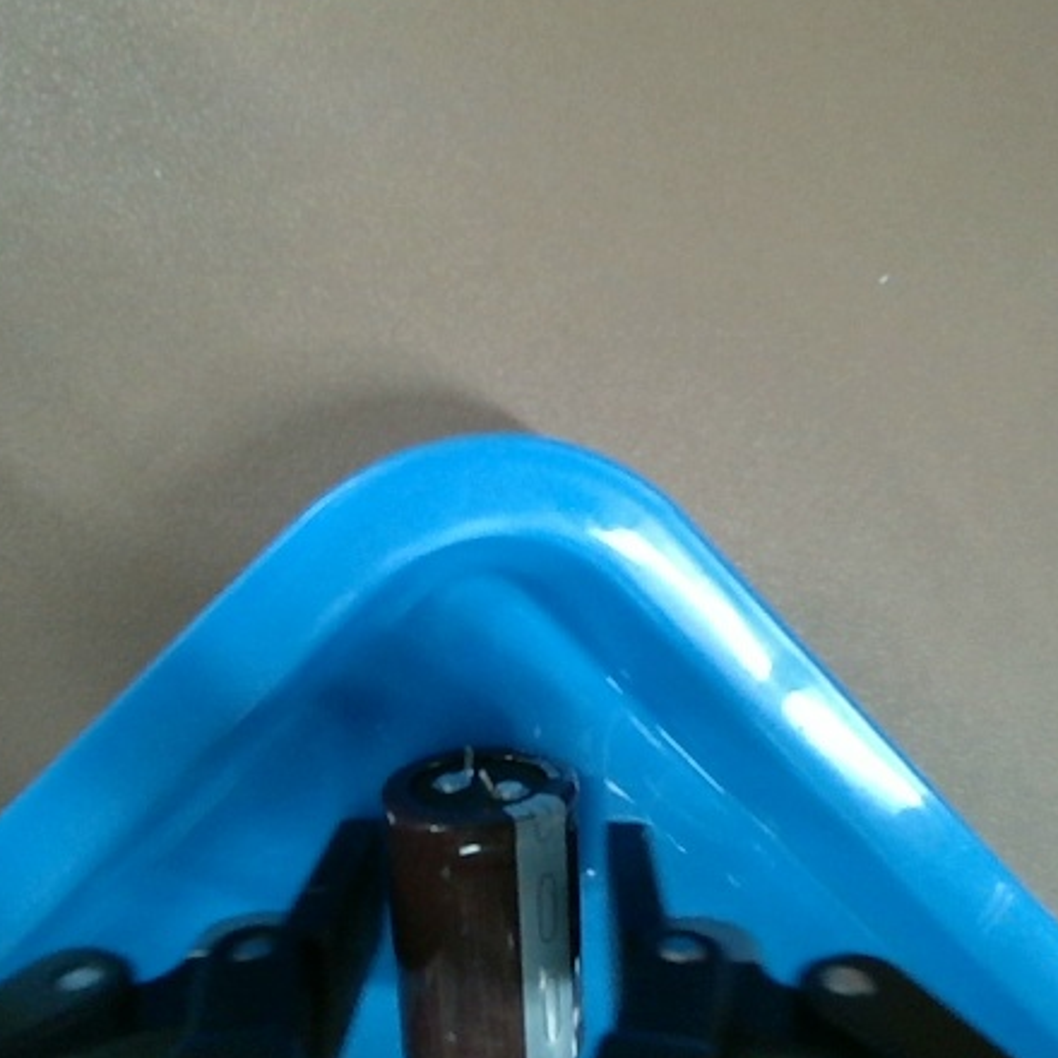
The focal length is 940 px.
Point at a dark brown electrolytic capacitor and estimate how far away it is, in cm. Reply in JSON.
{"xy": [474, 946], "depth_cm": 13.2}
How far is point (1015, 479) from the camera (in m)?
0.172
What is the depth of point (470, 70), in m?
0.142
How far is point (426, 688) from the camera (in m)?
0.154
